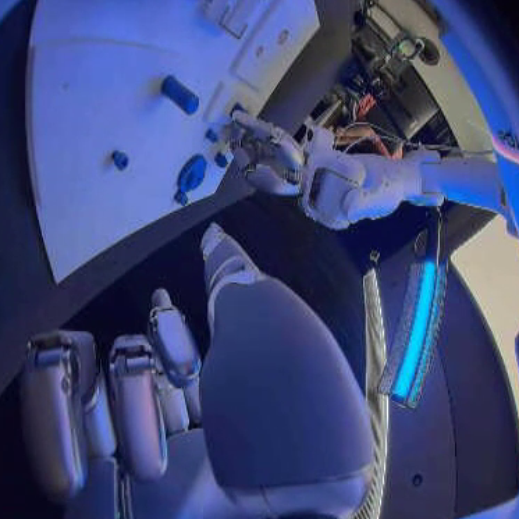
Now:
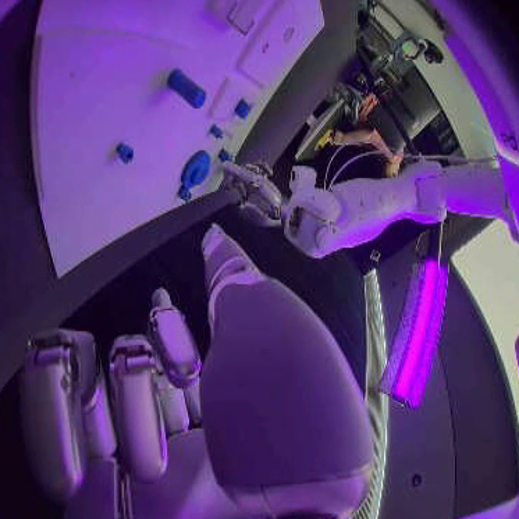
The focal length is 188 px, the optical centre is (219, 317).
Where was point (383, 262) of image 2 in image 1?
[382, 262]
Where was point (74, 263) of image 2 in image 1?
[72, 268]
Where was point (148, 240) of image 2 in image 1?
[145, 243]
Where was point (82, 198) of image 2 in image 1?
[79, 205]
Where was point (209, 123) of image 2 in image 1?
[204, 127]
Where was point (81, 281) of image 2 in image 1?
[79, 285]
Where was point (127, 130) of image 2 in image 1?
[121, 137]
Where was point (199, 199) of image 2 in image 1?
[197, 203]
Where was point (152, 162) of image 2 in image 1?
[148, 167]
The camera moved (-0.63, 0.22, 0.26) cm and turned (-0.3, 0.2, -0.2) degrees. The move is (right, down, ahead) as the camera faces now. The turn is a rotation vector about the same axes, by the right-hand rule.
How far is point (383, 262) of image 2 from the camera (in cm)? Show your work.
Same point in image 1: (382, 262)
Lens distortion: too large to triangulate
Estimated depth ~ 206.9 cm
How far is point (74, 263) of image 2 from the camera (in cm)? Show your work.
Same point in image 1: (72, 268)
Lens distortion: too large to triangulate
Estimated depth ~ 20.1 cm
